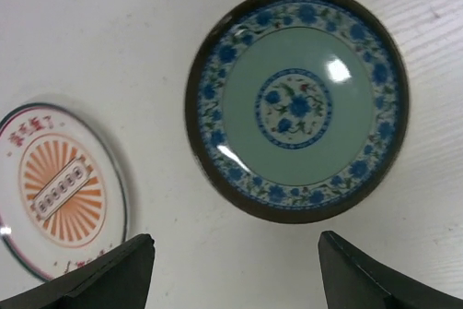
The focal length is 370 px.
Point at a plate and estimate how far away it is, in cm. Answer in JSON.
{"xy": [296, 92], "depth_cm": 24.5}
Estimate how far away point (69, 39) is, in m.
0.31
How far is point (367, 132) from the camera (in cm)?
23.1
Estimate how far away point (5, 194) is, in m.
0.37
